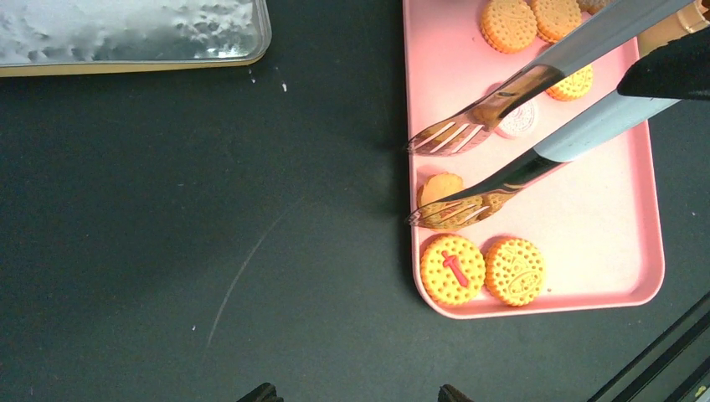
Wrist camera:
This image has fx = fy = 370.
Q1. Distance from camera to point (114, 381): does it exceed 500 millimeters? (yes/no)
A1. no

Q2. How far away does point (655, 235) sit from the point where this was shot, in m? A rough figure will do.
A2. 0.30 meters or so.

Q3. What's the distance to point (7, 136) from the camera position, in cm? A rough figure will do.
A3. About 20 centimeters.

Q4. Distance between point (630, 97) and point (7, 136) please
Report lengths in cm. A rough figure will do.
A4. Around 29 centimeters, point to point.

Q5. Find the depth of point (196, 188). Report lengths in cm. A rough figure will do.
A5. It's about 22 centimeters away.

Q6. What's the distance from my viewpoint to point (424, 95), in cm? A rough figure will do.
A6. 27 centimeters from the camera.

